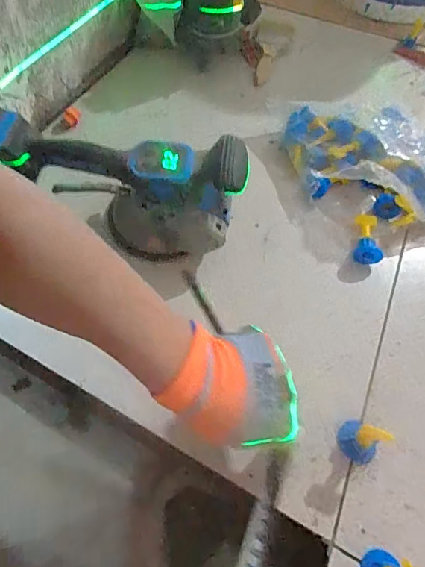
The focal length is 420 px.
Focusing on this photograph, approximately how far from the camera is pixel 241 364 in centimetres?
33.5

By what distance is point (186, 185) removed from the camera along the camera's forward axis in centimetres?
43.8

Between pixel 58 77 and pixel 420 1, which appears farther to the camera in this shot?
pixel 420 1

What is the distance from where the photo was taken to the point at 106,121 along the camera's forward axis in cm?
59.5

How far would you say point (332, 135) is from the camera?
556 millimetres

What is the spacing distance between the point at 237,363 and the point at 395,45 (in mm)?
676

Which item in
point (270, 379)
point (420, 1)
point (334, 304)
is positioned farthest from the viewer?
point (420, 1)

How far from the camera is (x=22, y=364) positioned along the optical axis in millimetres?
467

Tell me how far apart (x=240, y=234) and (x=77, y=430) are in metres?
0.279

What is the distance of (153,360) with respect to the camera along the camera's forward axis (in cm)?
29.4

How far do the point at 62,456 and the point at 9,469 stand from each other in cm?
5.1

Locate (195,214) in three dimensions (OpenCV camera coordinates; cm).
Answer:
(-2.2, -8.2, 45.3)

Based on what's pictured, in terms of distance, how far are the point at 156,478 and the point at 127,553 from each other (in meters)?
0.058

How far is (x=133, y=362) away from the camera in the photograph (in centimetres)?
29.8

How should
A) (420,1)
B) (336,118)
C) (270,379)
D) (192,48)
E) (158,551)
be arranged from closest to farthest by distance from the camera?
(270,379) < (158,551) < (336,118) < (192,48) < (420,1)

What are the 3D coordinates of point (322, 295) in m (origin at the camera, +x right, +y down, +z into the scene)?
(0.122, 0.005, 0.505)

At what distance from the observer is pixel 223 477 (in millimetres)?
423

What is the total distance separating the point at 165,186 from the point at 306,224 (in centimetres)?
19.7

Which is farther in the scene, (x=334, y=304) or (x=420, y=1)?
(x=420, y=1)

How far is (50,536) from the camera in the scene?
41.3 cm

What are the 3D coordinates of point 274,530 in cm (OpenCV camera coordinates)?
(4.8, 20.1, 41.7)

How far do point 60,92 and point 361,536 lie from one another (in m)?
0.621

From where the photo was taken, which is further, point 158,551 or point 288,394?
point 158,551
